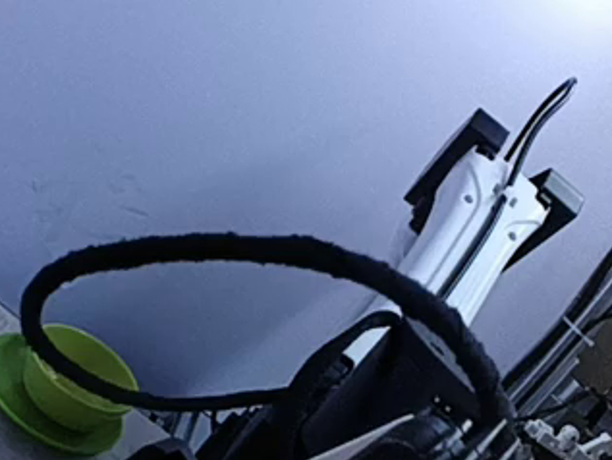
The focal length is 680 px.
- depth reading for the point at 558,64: 70.8 cm
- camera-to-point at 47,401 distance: 53.3 cm
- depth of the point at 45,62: 70.6 cm
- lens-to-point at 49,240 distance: 74.3 cm
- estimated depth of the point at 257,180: 73.3 cm
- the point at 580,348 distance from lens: 73.4 cm
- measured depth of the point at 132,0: 69.5 cm
